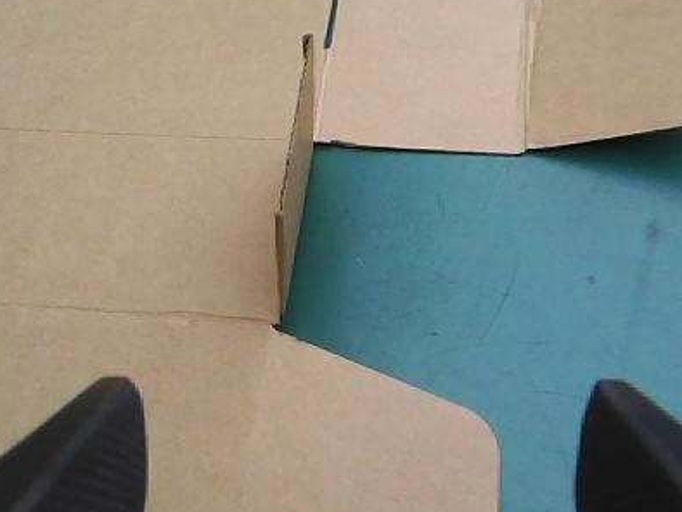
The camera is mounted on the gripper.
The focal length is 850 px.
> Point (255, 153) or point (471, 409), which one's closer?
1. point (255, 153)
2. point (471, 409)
2
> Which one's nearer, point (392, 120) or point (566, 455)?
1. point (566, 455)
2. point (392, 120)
1
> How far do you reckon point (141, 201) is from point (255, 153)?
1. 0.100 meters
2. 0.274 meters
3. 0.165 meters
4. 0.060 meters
4
